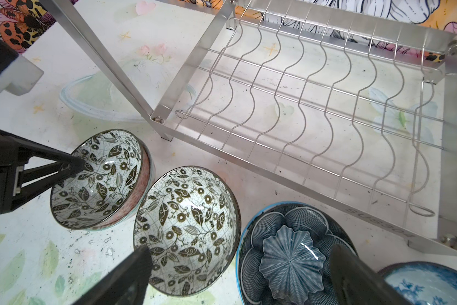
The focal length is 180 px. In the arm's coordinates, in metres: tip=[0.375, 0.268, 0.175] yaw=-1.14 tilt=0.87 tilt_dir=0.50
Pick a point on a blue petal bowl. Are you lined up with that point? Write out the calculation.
Blue petal bowl: at (293, 258)
Going straight down, the gripper lands at: (246, 244)
Error right in the image ≈ 0.052 m
Error up in the image ≈ -0.017 m
Image right, in the arm's axes = (cos(yaw), sin(yaw)) = (cos(-1.14), sin(-1.14)) = (0.418, -0.909)
Image up, in the arm's axes = (-sin(yaw), cos(yaw)) = (0.909, 0.418)
Move = error right × image right + error up × image up = 0.052 × (0.418, -0.909) + (-0.017) × (0.909, 0.418) = (0.006, -0.054) m
New position = tip + move = (0.375, 0.268) + (0.006, -0.054) = (0.381, 0.214) m
Distance to move = √(0.006² + (-0.054)²) = 0.054 m
Lined up (within 0.02 m)? 0.054 ≥ 0.02, so no
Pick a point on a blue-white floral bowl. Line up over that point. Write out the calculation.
Blue-white floral bowl: at (432, 287)
Going straight down, the gripper lands at: (246, 244)
Error right in the image ≈ 0.179 m
Error up in the image ≈ -0.037 m
Image right, in the arm's axes = (cos(yaw), sin(yaw)) = (cos(-1.14), sin(-1.14)) = (0.418, -0.909)
Image up, in the arm's axes = (-sin(yaw), cos(yaw)) = (0.909, 0.418)
Move = error right × image right + error up × image up = 0.179 × (0.418, -0.909) + (-0.037) × (0.909, 0.418) = (0.041, -0.178) m
New position = tip + move = (0.375, 0.268) + (0.041, -0.178) = (0.416, 0.090) m
Distance to move = √(0.041² + (-0.178)²) = 0.183 m
Lined up to begin with (within 0.02 m)? 0.183 ≥ 0.02, so no
